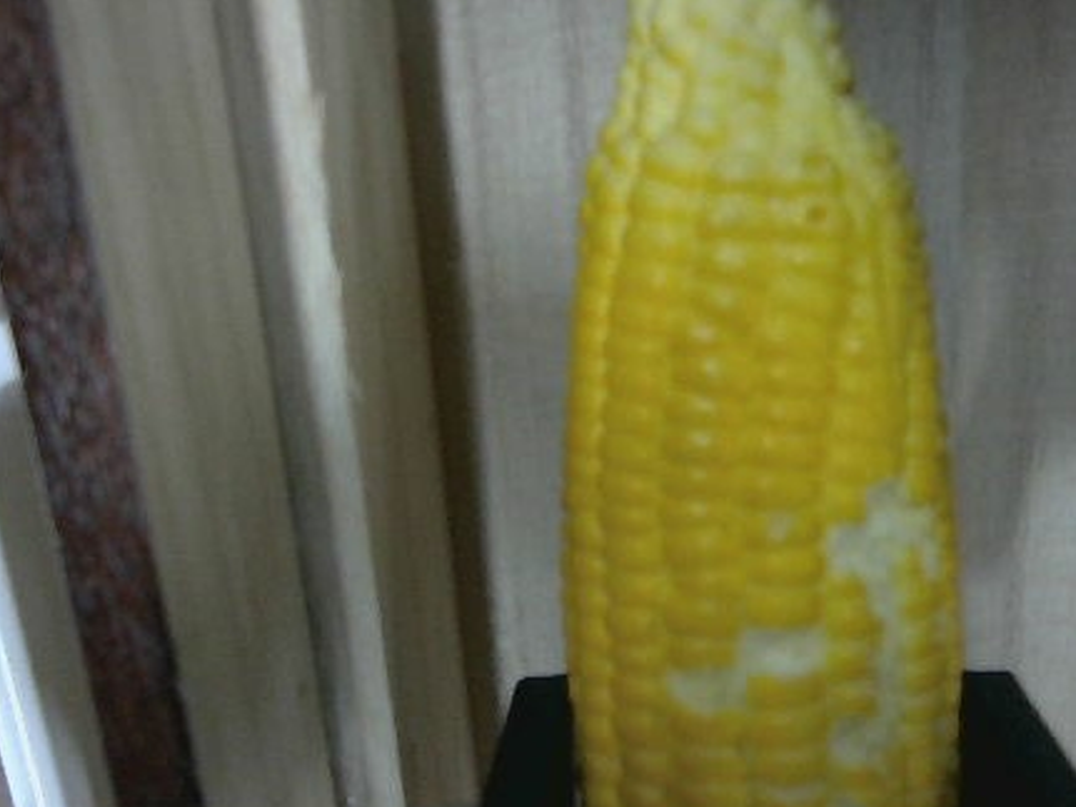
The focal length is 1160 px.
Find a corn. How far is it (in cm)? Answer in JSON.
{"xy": [762, 623], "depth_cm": 12.5}
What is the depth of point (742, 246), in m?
0.122
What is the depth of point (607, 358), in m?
0.129
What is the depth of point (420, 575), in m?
0.188
